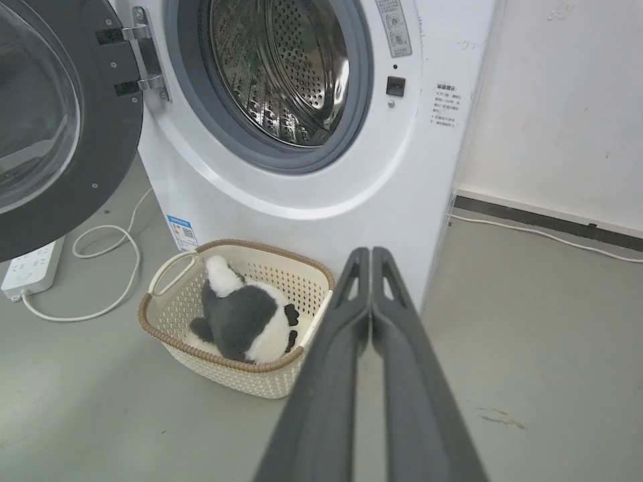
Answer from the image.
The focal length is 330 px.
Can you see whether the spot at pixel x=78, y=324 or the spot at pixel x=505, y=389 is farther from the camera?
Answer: spot at pixel x=78, y=324
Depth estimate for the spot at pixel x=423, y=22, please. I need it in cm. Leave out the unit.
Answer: 33.1
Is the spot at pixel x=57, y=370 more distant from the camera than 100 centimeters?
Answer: no
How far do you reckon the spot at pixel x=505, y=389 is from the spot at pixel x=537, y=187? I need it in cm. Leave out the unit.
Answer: 58.0
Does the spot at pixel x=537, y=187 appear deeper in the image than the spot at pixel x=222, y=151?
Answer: yes
